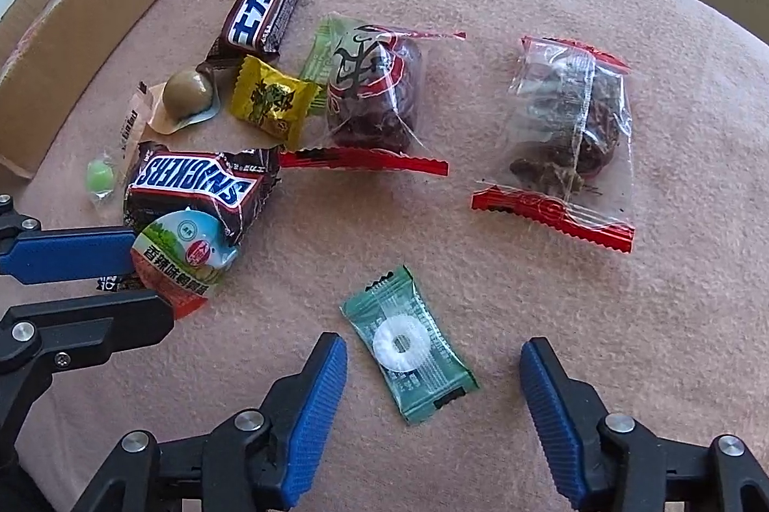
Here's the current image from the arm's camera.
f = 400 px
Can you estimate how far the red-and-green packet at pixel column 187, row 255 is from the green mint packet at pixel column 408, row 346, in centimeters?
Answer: Around 8.0 centimeters.
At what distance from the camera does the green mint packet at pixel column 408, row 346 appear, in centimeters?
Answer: It's 12.1 centimeters away.
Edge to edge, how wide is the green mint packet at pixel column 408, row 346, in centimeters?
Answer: roughly 2.2 centimeters
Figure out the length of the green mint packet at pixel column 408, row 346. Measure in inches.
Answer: 1.8 inches end to end.
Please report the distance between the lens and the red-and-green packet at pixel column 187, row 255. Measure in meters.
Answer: Roughly 0.117 meters.
